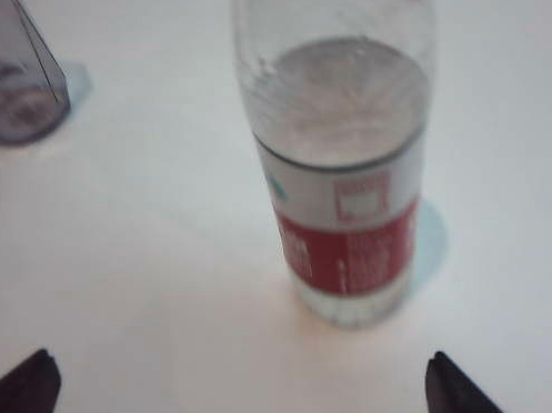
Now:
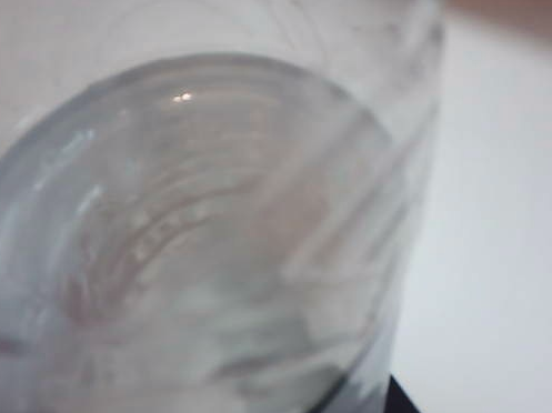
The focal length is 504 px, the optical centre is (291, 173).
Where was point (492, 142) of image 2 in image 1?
out of view
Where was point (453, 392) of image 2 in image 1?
[507, 156]
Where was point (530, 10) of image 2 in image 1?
out of view
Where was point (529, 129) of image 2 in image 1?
out of view
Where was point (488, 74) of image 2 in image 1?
out of view
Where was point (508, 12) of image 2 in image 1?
out of view
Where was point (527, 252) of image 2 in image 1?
out of view
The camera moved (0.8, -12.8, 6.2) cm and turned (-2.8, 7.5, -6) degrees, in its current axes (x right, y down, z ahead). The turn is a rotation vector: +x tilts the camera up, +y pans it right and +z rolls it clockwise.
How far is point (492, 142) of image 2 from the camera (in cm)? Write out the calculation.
Match in image 1: out of view, so can't triangulate
Estimated depth ≈ 35.8 cm
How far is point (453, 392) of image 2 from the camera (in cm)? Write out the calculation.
Match in image 1: (507, 156)
Lens distortion: small
Without the rotation = (507, 156) rotated by (2.8, -7.5, 6) degrees = (435, 151)
Parallax in y = 151 − 392 = -241 px
Pixels from centre = 151 − 173 = -22 px
Depth = (focal length × move down − pixels from centre × move ahead) / parallax = (504 × (-12.8) − (-22) × 6.2) / (-241) = (-6451.2 − (-136.4)) / (-241) = -6314.8 / (-241) = 26.2 cm
